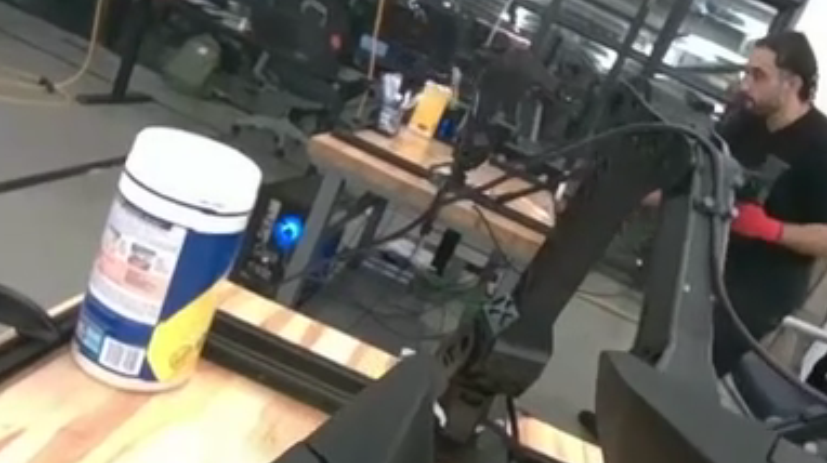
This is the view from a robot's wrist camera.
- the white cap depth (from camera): 57 cm
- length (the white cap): 10 cm
